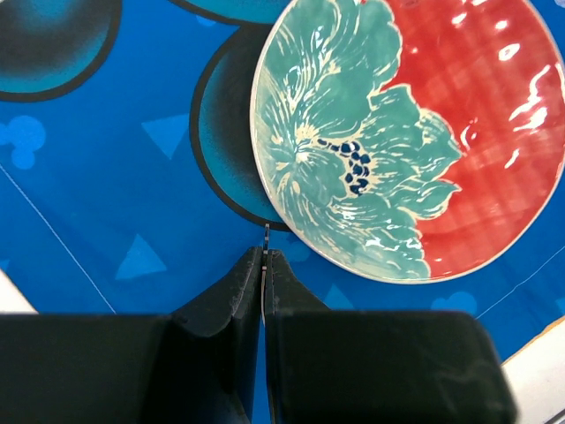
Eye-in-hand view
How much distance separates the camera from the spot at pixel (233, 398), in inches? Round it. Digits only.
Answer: 3
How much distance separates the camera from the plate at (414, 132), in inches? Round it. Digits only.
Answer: 9
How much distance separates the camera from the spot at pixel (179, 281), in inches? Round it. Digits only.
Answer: 9
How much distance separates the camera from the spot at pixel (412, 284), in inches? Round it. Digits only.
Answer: 10
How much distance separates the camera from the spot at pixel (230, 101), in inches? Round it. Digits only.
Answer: 9
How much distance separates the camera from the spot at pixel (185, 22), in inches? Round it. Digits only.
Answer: 9
